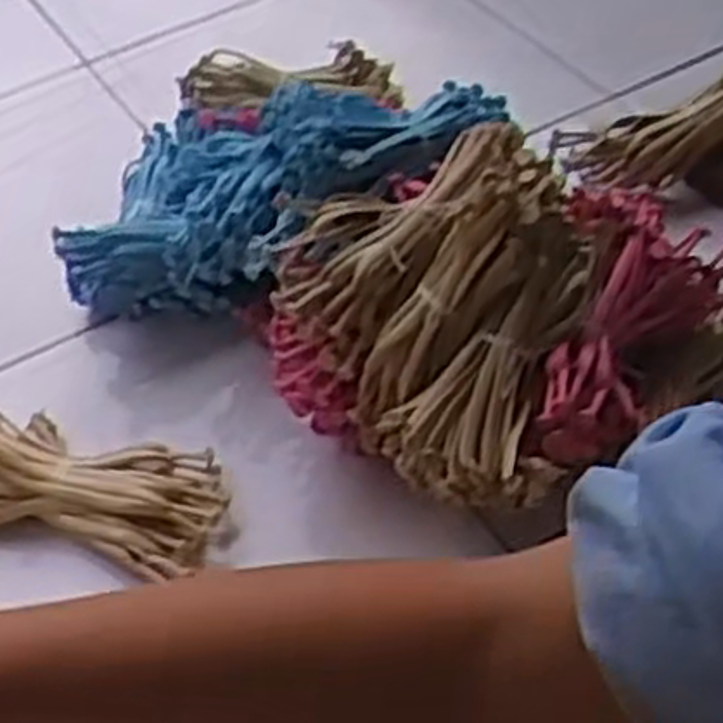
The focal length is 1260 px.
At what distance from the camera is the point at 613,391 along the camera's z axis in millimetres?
833

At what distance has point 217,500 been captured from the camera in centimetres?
88.2

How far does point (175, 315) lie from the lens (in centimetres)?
106.0

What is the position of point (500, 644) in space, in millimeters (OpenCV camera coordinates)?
(39, 79, 349)

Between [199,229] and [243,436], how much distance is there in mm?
235

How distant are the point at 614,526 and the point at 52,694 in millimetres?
156

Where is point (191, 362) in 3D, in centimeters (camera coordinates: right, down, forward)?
(-14.5, 0.1, 108.0)

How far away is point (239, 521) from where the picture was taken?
922 millimetres

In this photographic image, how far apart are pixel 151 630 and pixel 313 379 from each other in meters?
0.515

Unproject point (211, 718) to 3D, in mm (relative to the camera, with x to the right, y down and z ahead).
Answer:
(-42, 100, 346)

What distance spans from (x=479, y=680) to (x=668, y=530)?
0.078m

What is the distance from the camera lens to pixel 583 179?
1.068 metres

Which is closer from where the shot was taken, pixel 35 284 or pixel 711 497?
pixel 711 497

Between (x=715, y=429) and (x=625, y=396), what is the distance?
53.6 cm

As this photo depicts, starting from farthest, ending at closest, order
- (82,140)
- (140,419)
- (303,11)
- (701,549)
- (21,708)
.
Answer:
(303,11) > (82,140) > (140,419) > (21,708) > (701,549)

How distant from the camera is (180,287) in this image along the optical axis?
0.973m

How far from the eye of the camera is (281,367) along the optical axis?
34.24 inches

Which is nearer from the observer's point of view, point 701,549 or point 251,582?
point 701,549

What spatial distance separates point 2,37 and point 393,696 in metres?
1.349

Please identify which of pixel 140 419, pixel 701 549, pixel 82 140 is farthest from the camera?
pixel 82 140

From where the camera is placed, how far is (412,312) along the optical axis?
825 mm

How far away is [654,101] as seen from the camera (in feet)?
3.973

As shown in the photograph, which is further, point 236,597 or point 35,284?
point 35,284
